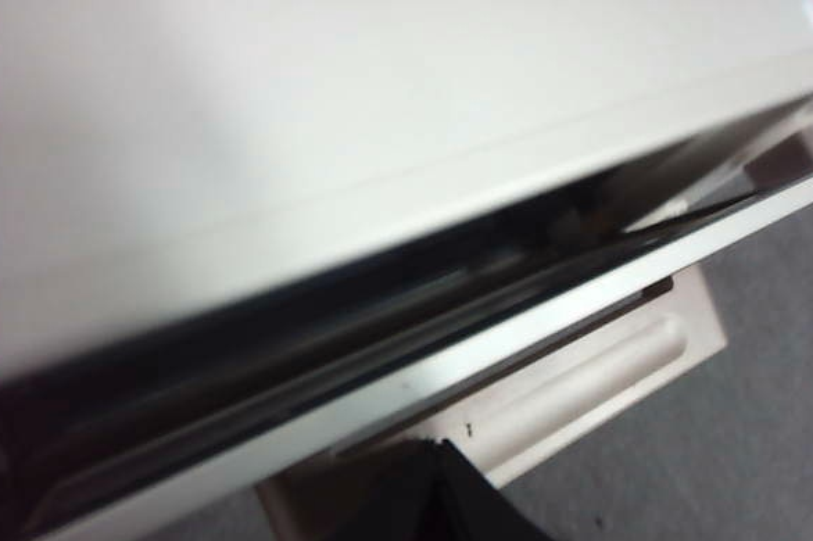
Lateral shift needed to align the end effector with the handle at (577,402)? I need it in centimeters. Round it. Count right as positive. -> +3
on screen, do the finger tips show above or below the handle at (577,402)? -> below
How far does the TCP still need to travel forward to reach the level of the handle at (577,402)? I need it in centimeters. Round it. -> 3
